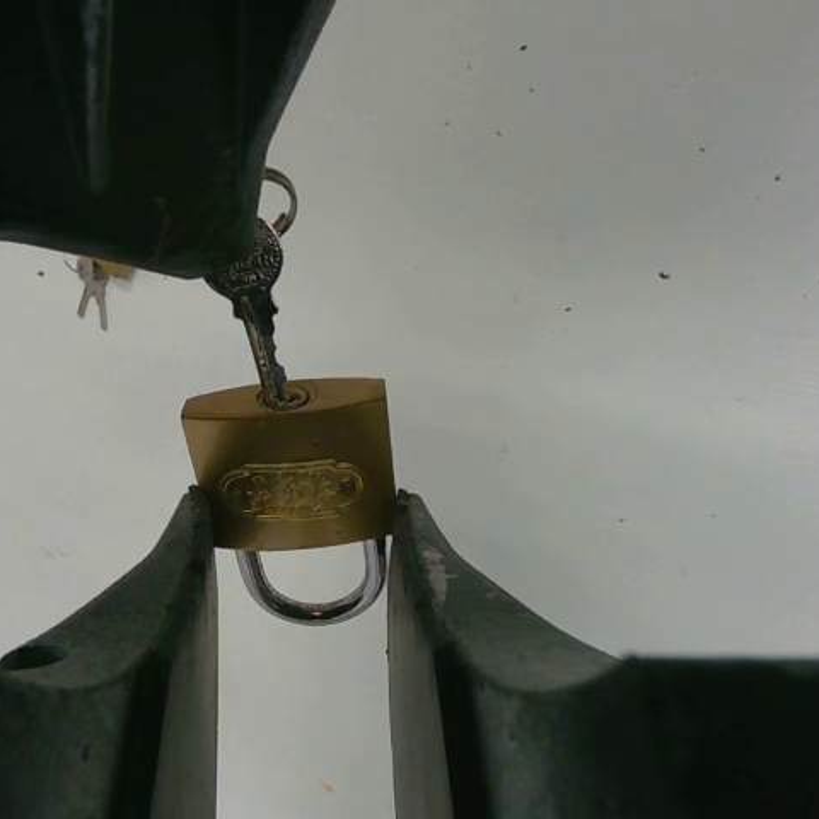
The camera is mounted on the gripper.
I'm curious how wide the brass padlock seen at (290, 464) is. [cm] 3.6 cm
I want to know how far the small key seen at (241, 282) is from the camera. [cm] 12.6 cm
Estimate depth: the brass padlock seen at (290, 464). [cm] 13.4 cm
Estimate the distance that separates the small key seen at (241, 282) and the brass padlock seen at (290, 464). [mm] 34 mm
